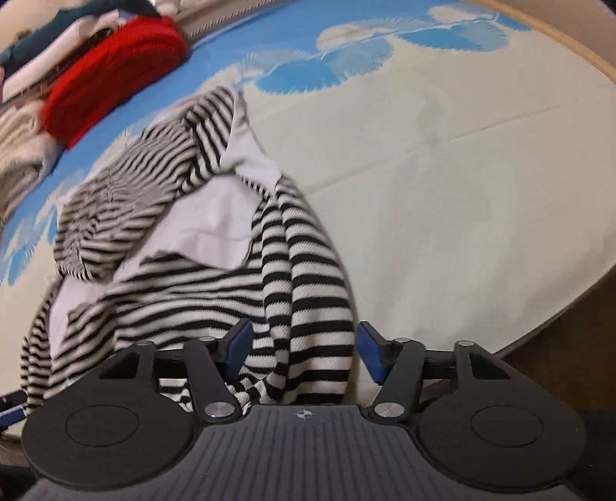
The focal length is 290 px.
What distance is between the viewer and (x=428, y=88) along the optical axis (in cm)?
32.5

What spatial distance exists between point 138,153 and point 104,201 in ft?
0.313

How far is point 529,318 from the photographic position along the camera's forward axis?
0.172 m

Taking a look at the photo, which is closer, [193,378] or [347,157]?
[193,378]

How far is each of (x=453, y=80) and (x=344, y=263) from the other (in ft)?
1.085

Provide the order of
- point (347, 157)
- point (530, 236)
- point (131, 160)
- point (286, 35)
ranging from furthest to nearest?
point (286, 35)
point (131, 160)
point (347, 157)
point (530, 236)

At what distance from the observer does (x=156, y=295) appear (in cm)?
25.0

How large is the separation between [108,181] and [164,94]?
380 millimetres

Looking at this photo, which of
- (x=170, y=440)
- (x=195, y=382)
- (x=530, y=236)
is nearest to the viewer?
(x=170, y=440)

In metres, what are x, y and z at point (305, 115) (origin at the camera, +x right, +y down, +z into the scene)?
(-0.001, -0.194, 0.360)

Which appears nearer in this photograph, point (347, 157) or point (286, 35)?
point (347, 157)

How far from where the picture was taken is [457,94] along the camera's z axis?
30.5 centimetres

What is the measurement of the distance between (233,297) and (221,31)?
108.4 centimetres

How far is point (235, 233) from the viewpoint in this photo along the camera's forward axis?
10.45 inches

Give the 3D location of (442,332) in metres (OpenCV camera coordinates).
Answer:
(0.101, 0.055, 0.192)

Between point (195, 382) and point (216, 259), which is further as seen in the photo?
point (216, 259)

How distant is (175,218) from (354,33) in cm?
53.9

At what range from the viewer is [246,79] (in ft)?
1.586

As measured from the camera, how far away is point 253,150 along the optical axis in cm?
32.6

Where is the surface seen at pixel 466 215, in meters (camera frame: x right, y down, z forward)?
(0.143, -0.037, 0.227)

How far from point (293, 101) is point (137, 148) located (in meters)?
0.259

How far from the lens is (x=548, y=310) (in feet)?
0.548

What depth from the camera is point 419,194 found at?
252mm
